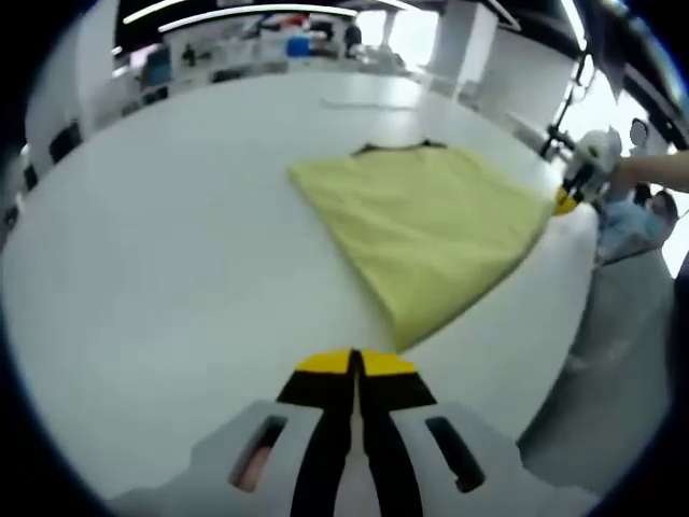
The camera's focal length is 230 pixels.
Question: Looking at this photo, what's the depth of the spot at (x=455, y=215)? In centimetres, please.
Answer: 21.5 cm

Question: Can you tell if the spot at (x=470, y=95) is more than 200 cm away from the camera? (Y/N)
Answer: Y

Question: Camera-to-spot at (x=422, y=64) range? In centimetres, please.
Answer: 335.8 cm

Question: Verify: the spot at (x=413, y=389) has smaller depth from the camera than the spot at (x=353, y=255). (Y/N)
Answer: Y

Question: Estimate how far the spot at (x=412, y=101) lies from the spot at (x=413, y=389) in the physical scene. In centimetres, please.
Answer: 74.8 cm

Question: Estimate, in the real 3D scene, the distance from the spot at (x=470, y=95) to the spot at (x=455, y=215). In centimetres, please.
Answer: 410.2 cm

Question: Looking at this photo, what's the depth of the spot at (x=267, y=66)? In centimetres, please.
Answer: 208.4 cm

